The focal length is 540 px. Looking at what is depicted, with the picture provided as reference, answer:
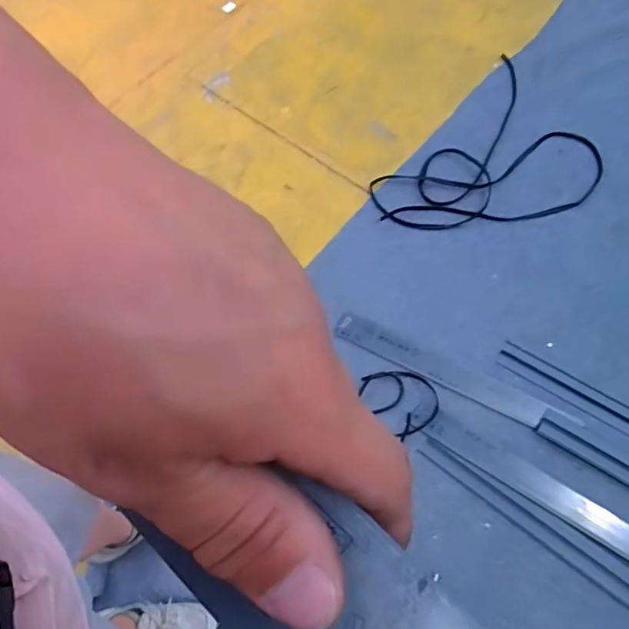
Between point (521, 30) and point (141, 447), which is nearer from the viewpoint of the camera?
point (141, 447)

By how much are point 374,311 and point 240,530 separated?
4.463 ft

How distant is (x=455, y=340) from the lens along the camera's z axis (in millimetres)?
1452

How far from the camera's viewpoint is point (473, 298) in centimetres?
150.4

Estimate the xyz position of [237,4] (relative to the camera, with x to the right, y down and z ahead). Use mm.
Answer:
(-277, -1121, 1959)

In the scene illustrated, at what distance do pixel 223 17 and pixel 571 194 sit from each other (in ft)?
4.412

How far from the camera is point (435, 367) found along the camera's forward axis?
4.661ft

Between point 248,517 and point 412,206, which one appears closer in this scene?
point 248,517

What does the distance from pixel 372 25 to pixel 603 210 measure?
1039 millimetres

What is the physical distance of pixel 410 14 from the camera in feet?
6.455

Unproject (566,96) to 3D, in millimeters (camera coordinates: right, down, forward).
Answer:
(834, -722, 1792)

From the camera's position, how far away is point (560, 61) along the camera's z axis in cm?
186.5

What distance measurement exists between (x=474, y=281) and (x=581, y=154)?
1.897 feet

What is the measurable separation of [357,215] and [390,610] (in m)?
1.497

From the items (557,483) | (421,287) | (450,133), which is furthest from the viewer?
(450,133)

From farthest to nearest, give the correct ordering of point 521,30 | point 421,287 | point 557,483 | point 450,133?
point 521,30
point 450,133
point 421,287
point 557,483

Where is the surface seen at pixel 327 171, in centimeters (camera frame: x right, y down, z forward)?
(4.1, -43.4, 163.7)

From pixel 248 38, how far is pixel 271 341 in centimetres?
205.5

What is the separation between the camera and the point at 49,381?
0.103m

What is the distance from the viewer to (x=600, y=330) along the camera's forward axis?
1.459 metres

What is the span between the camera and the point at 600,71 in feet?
6.086

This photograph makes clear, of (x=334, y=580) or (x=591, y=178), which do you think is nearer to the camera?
(x=334, y=580)

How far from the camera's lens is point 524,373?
1.401 meters
